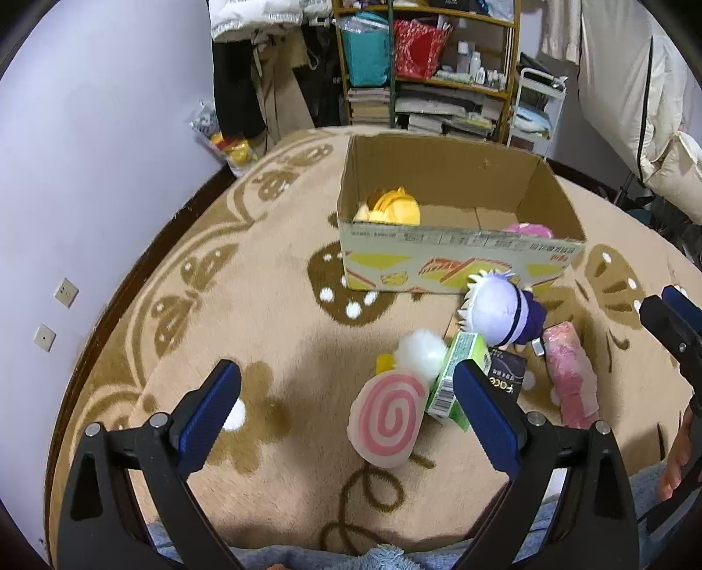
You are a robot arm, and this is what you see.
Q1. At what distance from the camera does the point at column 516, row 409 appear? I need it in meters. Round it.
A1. Around 0.07m

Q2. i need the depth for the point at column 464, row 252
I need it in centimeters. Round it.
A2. Around 22cm

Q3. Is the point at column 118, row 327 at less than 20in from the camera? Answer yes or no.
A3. Yes

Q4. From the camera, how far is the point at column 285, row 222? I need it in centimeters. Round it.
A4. Around 36cm

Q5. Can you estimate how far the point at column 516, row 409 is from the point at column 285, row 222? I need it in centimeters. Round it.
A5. Around 35cm

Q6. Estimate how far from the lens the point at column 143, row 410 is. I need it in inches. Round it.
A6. Around 9in

